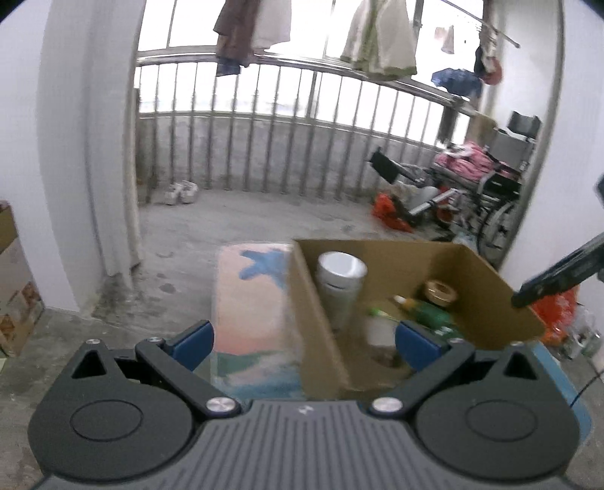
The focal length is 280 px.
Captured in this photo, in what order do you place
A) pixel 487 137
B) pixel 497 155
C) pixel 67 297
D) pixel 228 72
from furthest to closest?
1. pixel 487 137
2. pixel 497 155
3. pixel 228 72
4. pixel 67 297

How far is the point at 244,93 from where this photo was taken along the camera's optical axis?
1.756m

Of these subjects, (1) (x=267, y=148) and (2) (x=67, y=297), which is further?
(1) (x=267, y=148)

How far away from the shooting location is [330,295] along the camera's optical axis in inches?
13.10

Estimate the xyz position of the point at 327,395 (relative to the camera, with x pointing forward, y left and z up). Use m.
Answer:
(0.221, -0.021, -0.118)

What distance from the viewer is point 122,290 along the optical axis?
40.09 inches

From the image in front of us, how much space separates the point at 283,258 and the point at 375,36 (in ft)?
5.264

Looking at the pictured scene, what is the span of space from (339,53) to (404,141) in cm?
89.0

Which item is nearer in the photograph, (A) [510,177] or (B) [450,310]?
(B) [450,310]

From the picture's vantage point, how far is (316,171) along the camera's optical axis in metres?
2.181

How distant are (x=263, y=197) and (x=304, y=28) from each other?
4.449 feet

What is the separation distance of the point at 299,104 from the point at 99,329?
6.184ft

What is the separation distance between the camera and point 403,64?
123.7 centimetres

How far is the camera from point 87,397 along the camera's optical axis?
5.1cm

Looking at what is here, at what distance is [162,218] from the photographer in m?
1.596

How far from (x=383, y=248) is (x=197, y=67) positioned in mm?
2002

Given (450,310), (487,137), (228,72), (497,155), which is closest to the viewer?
(450,310)

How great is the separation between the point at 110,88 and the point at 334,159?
174.9cm

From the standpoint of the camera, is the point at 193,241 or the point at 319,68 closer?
the point at 193,241

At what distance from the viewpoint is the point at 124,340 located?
81.4 centimetres

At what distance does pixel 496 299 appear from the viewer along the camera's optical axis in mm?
364

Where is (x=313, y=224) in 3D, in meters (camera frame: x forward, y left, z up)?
(1.818, -0.066, 0.214)

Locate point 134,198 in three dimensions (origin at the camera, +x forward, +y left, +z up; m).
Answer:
(1.023, 0.716, 0.254)
